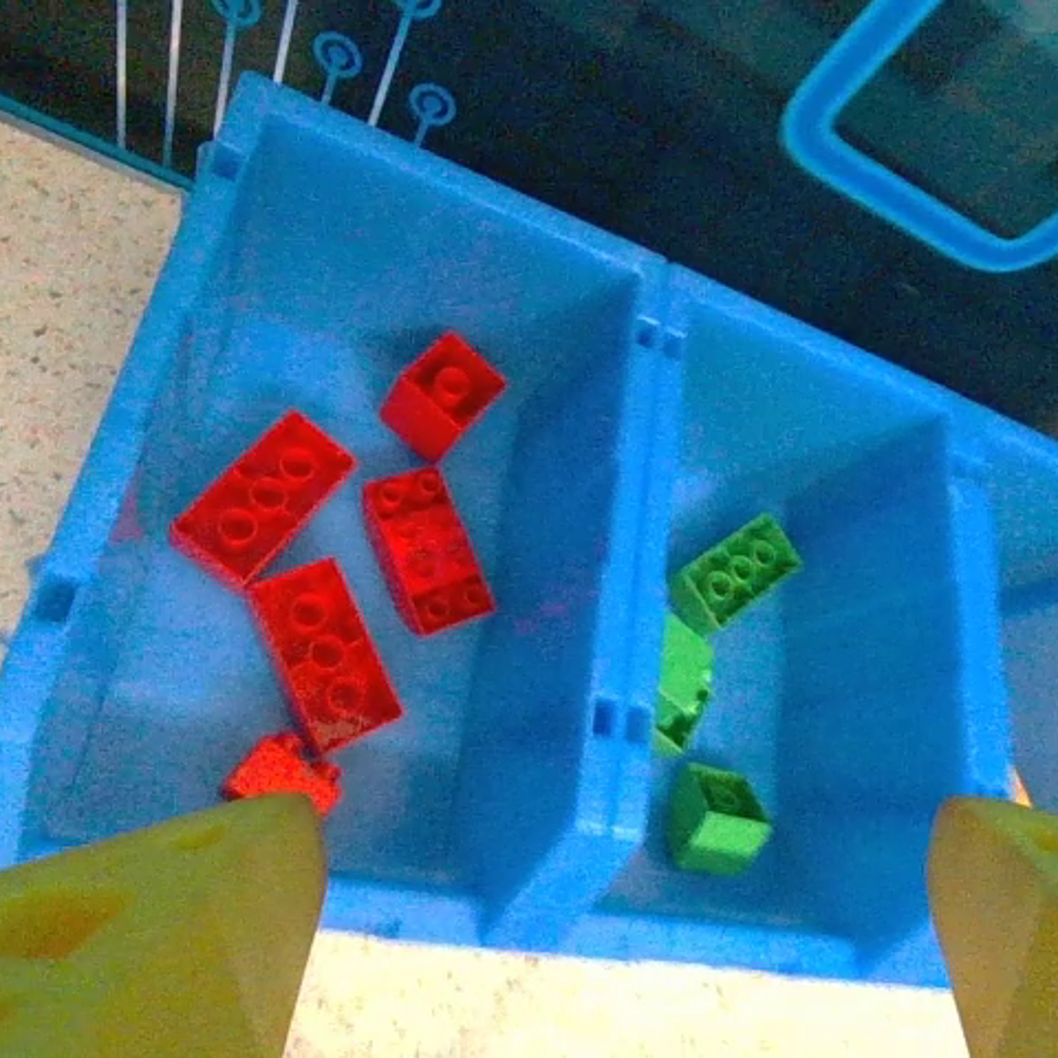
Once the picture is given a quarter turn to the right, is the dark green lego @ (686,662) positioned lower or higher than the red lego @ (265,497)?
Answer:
Lower.
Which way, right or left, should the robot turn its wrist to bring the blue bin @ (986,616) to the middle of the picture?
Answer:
Right.
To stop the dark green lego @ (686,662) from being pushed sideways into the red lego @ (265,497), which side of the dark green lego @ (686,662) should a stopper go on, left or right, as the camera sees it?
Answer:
Left.
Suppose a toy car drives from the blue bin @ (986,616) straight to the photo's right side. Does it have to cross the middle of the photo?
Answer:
No.
